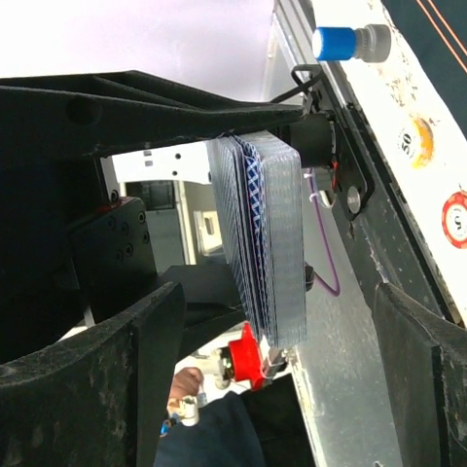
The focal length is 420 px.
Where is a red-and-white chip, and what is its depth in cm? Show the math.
Location: (461, 208)
Edges: (463, 191), (463, 248)
Apparent span = 248 - 191 = 57 px
Actual span ~ 4.2 cm
Depth = focal length * actual span / apparent span = 420 * 4.2 / 57 = 30.9 cm
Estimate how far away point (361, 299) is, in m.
0.500
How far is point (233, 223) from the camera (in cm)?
14.2
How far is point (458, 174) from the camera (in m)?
0.309
